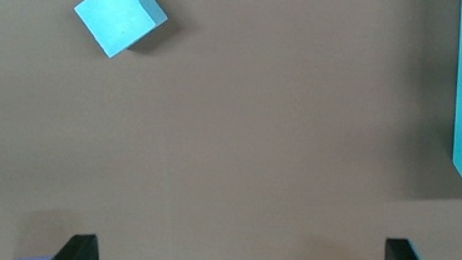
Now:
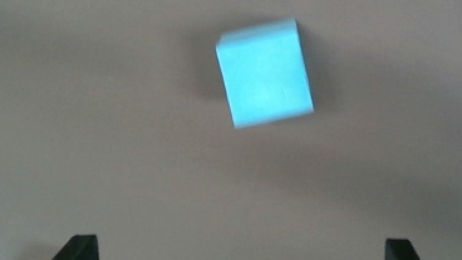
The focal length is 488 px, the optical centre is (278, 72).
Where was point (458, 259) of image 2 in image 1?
[340, 109]
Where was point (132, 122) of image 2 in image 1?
[59, 92]
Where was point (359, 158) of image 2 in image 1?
[229, 58]
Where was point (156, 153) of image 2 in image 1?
[85, 109]
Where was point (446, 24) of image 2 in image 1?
out of view
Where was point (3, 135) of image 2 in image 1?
out of view
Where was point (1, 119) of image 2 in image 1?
out of view
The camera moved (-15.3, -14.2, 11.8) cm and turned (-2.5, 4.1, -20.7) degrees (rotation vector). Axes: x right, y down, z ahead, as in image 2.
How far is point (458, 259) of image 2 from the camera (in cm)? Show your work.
Same point in image 1: (340, 109)
Lens distortion: small
Corrected for the turn = (340, 109) rotated by (2.5, -4.1, 20.7) degrees = (292, 101)
Disparity in x = 292 − 458 = -166 px
Pixels from centre = 292 − 278 = 14 px
Depth = (focal length × move right − pixels from centre × move ahead) ÷ disparity = (488 × (-15.3) − 14 × 11.8) ÷ (-166) = (-7466.4 − 165.2) ÷ (-166) = -7631.6 ÷ (-166) = 46.0 cm
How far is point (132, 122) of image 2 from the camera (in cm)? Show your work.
Same point in image 1: (59, 92)
Lens distortion: small
Corrected for the turn = (59, 92) rotated by (2.5, -4.1, 20.7) degrees = (27, -17)
Disparity in y = -17 − 122 = -139 px
Pixels from centre = -17 − 72 = -89 px
Depth = (focal length × move down − pixels from centre × move ahead) ÷ disparity = (488 × (-14.2) − (-89) × 11.8) ÷ (-139) = (-6929.6 − (-1050.2)) ÷ (-139) = -5879.4 ÷ (-139) = 42.3 cm
